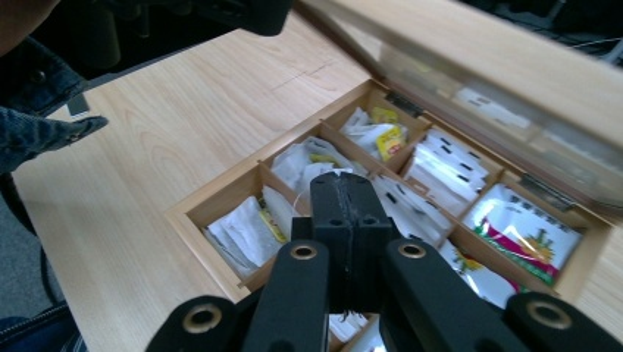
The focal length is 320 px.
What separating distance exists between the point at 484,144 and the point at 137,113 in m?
0.376

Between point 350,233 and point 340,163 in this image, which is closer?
point 350,233

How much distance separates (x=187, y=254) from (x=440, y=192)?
222 millimetres

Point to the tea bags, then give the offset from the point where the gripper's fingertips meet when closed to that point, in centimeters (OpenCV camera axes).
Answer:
(441,182), offset (9.4, -0.1, 13.8)

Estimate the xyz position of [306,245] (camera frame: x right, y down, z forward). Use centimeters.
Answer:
(-0.1, 1.6, 7.5)

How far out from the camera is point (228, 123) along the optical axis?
379 millimetres

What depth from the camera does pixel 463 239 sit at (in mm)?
226

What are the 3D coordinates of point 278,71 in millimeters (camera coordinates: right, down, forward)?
(-45, -144, 439)

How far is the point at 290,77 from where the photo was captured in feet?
1.421

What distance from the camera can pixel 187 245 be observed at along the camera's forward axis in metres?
0.213

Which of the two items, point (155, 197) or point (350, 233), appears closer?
point (350, 233)

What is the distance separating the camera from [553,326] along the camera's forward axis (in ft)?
0.170

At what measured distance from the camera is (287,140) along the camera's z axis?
0.266 metres

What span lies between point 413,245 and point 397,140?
9.12 inches

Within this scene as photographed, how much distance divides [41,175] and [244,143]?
0.210 metres

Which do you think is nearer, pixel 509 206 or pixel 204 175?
pixel 509 206

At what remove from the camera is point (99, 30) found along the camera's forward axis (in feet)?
0.564

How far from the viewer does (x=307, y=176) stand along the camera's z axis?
0.879 feet
